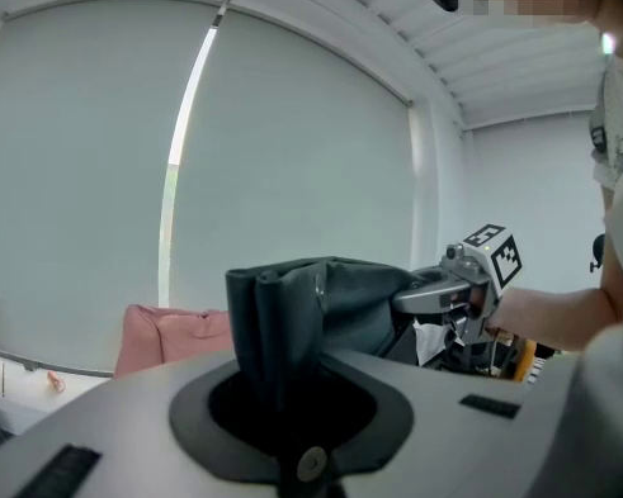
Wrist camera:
1. Please tell me the depth of the spot at pixel column 314, row 148 as seen from the camera. [metres]
1.01 meters
2. Estimate how far from the lens the spot at pixel column 378, row 190 is. [metres]
1.32 meters
3. What distance separates the spot at pixel column 396, row 126 from the camera, in metres?
1.45 meters
4. Report the depth value at the spot at pixel column 259, row 74. [metres]
0.80 meters
5. which one is more distant the spot at pixel column 364, row 109 or the spot at pixel column 447, row 216
The spot at pixel column 447, row 216
6. The spot at pixel column 349, row 183 — depth, in metres?
1.16 meters
